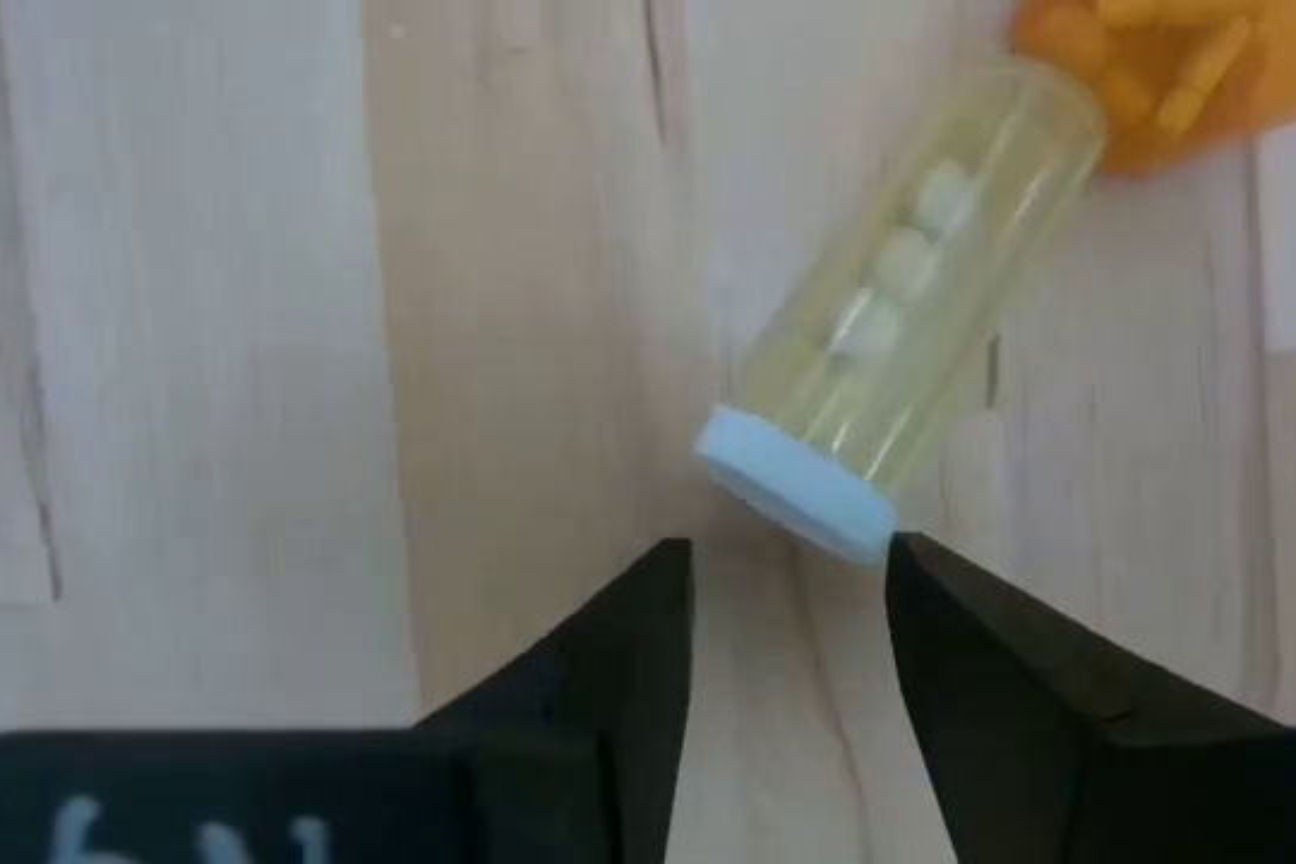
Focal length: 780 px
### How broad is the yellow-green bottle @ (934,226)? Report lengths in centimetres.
2.7 centimetres, roughly.

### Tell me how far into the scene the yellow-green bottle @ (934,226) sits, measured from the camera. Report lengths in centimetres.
10.8 centimetres or so.

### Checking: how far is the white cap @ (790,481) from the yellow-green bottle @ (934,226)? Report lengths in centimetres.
I'd say 4.4 centimetres.

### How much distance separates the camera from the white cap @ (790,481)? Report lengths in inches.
It's roughly 3.5 inches from the lens.

